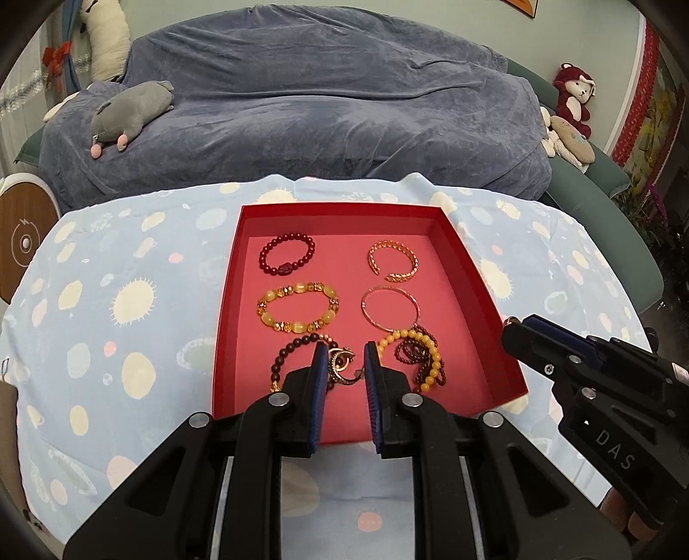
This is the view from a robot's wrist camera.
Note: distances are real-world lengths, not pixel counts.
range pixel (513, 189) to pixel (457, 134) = 356 mm
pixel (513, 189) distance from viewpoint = 923 mm
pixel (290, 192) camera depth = 369 mm
